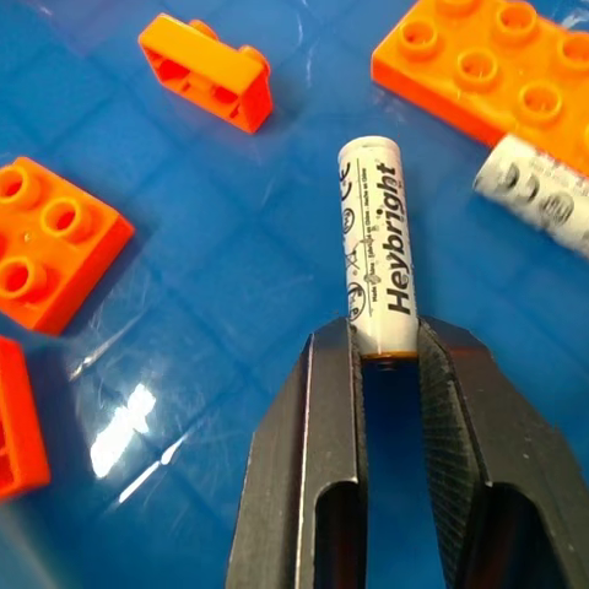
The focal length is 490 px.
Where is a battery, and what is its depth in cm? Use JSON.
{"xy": [377, 250], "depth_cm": 10.3}
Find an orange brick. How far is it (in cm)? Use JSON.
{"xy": [488, 66], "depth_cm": 12.0}
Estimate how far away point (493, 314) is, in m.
0.112
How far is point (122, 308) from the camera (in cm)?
11.9
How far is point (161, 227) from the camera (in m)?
0.125
